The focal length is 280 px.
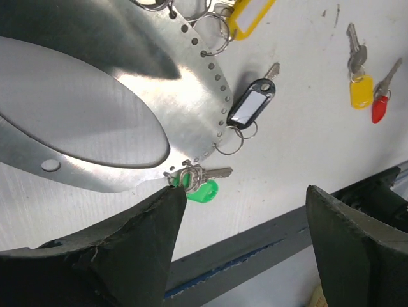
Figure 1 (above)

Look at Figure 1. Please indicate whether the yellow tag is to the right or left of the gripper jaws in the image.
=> right
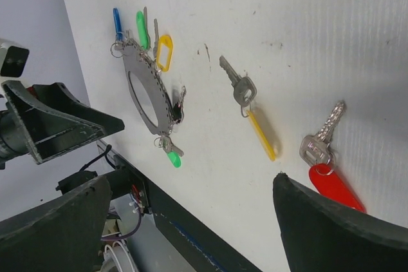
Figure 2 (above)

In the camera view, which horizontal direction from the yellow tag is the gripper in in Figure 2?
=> left
